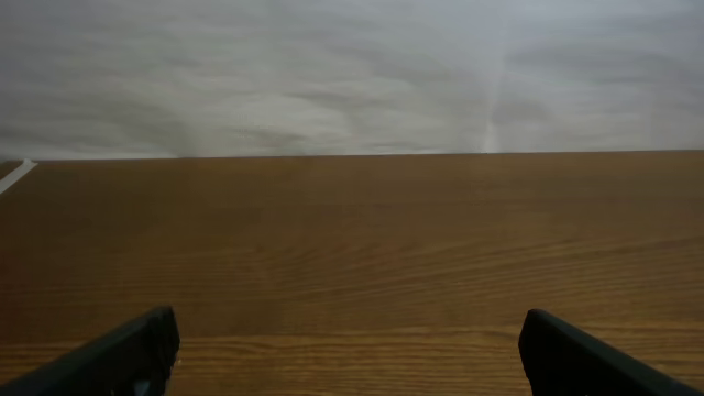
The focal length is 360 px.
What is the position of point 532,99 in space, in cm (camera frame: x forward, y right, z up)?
(60.2, 32.1, 16.9)

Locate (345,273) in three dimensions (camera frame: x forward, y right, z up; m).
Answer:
(0.375, 0.002, -0.078)

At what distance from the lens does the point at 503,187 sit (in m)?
0.532

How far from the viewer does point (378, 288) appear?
35.5 centimetres

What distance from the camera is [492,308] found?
33.1 cm

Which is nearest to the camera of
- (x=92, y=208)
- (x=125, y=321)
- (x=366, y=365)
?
(x=366, y=365)

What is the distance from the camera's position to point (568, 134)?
2.078 feet

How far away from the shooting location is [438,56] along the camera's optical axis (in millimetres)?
567

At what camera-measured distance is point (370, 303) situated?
0.339 m

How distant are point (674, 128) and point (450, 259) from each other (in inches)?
22.10

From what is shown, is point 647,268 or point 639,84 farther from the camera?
point 639,84

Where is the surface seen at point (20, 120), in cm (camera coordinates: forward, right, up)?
(59.4, -54.4, 13.2)

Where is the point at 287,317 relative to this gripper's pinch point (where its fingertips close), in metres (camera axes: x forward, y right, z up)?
(0.229, -0.052, -0.072)

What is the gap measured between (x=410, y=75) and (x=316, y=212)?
284mm

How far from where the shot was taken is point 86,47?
54.1 centimetres

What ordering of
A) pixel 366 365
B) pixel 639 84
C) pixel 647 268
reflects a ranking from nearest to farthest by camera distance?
1. pixel 366 365
2. pixel 647 268
3. pixel 639 84

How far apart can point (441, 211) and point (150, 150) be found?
0.508 meters

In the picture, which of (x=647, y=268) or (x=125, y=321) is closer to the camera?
(x=125, y=321)

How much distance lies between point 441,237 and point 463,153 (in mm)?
272

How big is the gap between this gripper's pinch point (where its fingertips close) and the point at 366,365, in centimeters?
21.0

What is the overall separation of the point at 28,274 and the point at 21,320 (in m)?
0.073

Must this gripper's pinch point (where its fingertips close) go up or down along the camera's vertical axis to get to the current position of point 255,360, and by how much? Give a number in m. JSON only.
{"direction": "down", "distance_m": 0.095}

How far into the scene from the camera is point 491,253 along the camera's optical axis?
40.1cm

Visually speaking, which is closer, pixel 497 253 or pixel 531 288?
pixel 531 288

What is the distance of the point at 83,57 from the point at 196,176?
0.250 metres

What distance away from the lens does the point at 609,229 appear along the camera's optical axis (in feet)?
1.442

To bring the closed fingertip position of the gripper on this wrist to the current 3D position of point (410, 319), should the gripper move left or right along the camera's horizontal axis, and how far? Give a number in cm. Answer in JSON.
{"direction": "right", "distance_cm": 6.0}
